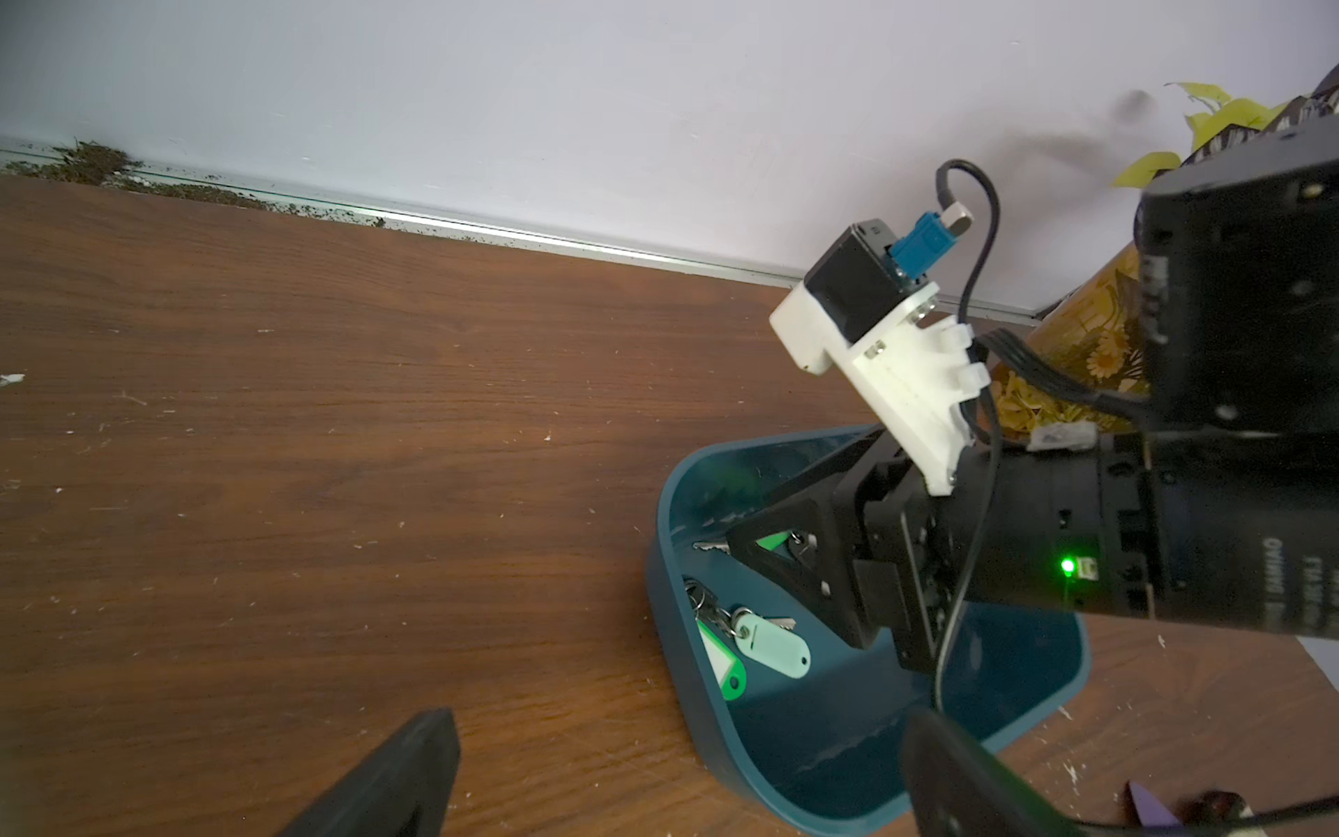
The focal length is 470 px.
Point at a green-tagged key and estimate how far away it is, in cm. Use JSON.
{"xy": [764, 640], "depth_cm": 26.6}
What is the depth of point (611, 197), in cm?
40.0
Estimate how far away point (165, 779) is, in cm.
17.0
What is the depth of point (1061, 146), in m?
0.44
